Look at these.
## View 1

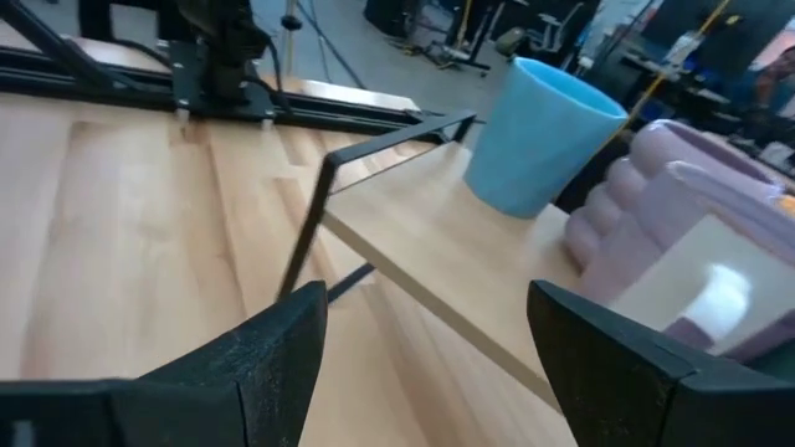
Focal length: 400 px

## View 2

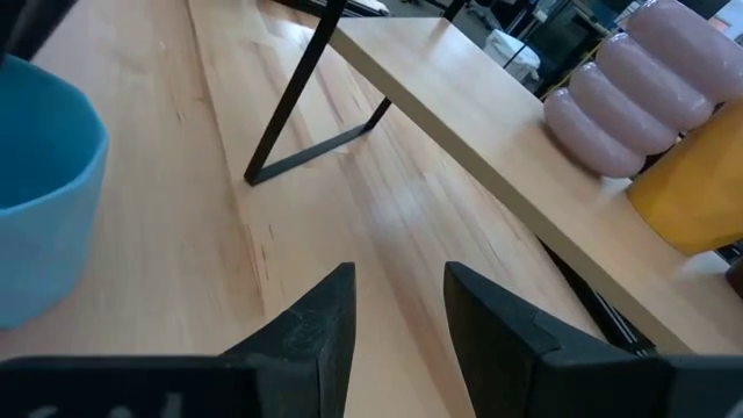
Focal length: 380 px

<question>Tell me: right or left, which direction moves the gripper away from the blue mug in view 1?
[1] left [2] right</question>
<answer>1</answer>
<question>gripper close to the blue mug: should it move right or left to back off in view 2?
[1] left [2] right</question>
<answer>2</answer>
